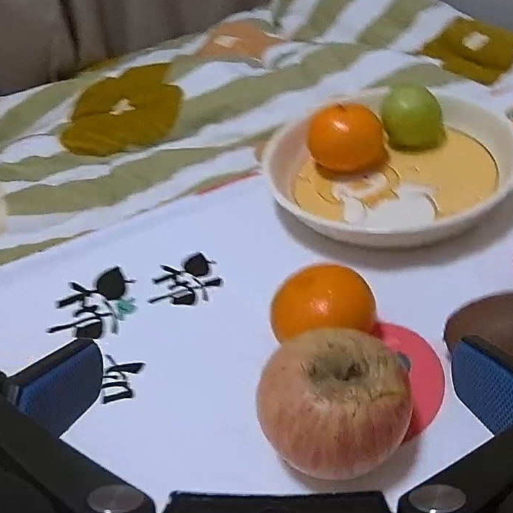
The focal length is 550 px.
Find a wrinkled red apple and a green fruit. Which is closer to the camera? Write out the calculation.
Wrinkled red apple: at (335, 402), depth ≈ 21.4 cm
Green fruit: at (412, 112), depth ≈ 42.5 cm
Depths: 21.4 < 42.5
Closer to the camera: wrinkled red apple
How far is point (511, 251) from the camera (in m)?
0.342
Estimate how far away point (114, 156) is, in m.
0.951
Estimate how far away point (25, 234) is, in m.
0.799
